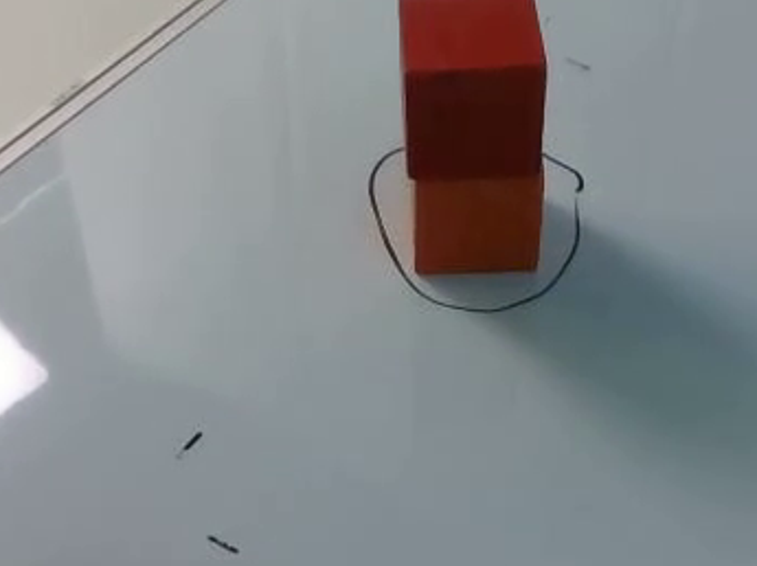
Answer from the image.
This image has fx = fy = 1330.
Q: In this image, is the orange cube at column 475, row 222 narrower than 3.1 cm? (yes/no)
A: No
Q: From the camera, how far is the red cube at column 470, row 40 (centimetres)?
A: Estimated at 47 cm.
